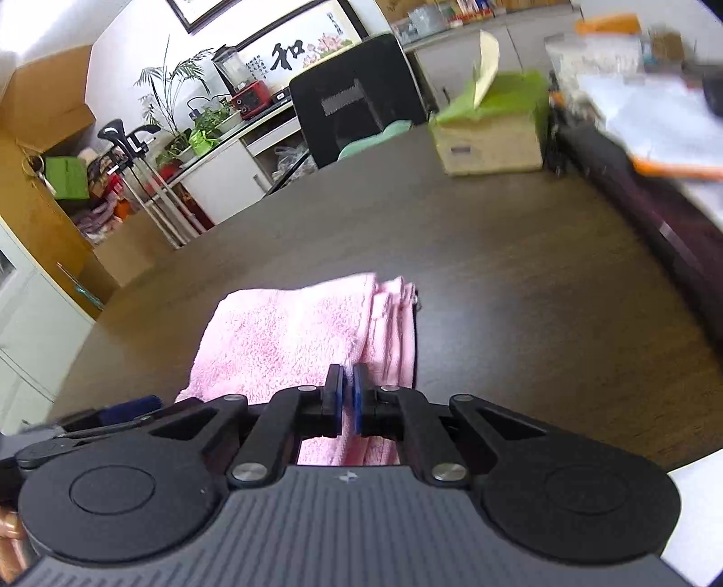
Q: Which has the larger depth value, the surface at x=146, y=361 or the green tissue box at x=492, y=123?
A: surface at x=146, y=361
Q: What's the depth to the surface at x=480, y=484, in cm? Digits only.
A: 5.2
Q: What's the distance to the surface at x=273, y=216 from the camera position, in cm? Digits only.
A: 40.9
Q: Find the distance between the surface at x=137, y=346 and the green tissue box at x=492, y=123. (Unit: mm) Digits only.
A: 452
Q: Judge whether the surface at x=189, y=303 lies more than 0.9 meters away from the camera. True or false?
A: false
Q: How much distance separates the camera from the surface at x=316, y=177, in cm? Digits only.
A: 43.7
